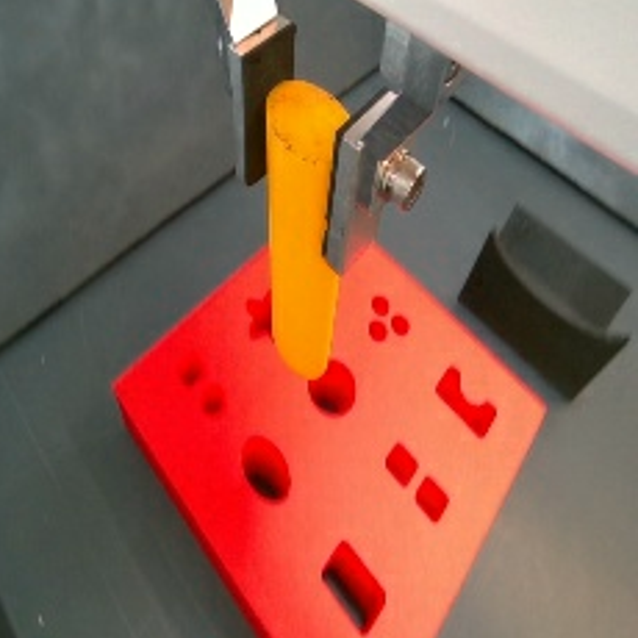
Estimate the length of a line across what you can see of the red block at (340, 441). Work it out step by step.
True span ≈ 23.0 cm
Edges: (217, 565), (458, 324)
Apparent span = √((458 - 217)² + (565 - 324)²) = 341 px
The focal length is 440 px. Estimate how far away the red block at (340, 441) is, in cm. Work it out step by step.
Distance = focal length × true span / apparent span = 440 × 23.0 / 341 = 29.7 cm
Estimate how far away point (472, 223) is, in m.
0.486
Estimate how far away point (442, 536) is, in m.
0.274
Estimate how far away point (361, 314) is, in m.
0.352
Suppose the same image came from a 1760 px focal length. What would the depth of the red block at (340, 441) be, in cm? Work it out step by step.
Distance = focal length × true span / apparent span = 1760 × 23.0 / 341 = 118.7 cm
